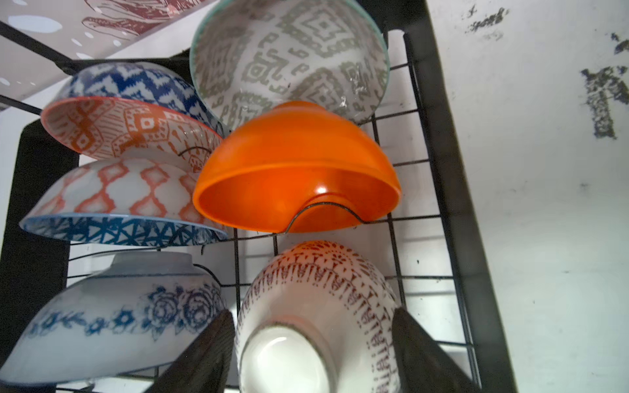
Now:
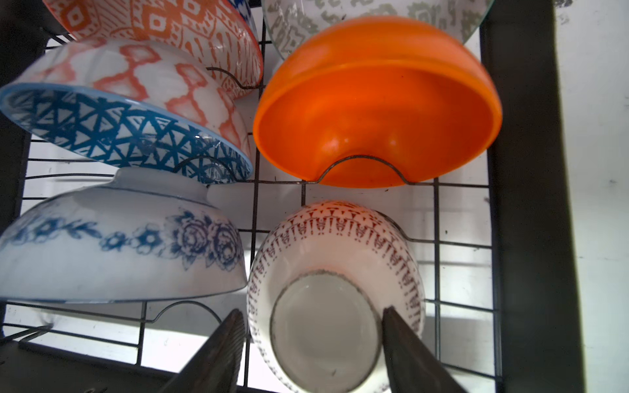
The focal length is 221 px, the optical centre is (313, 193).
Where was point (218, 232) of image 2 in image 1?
[190, 298]
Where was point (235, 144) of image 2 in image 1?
[197, 221]
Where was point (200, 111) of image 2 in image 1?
[161, 205]
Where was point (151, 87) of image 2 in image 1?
[118, 199]
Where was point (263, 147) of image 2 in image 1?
[219, 219]
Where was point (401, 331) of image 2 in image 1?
on the gripper
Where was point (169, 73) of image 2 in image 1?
[134, 181]
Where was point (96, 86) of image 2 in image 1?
[76, 210]
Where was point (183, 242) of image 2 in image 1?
[153, 316]
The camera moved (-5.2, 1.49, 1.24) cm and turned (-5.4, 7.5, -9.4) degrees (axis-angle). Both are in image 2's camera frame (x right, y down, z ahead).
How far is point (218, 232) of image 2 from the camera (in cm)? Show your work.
Same point in image 1: (190, 298)
Lens distortion: small, but non-square pixels can throw off triangulation
Depth ≈ 11.7 cm
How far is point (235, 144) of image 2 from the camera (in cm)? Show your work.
Same point in image 1: (197, 221)
Lens distortion: small
With the camera's turn undone = (197, 221) rotated by (5.4, -7.5, 9.4) degrees = (156, 178)
Parallax in x = 156 - 235 = -79 px
Pixels from centre = 156 - 313 = -157 px
Depth = (focal length × move right - pixels from centre × move ahead) / parallax = (221 × (-5.2) - (-157) × 1.24) / (-79) = (-1149.2 - (-194.68)) / (-79) = -954.52 / (-79) = 12.1 cm
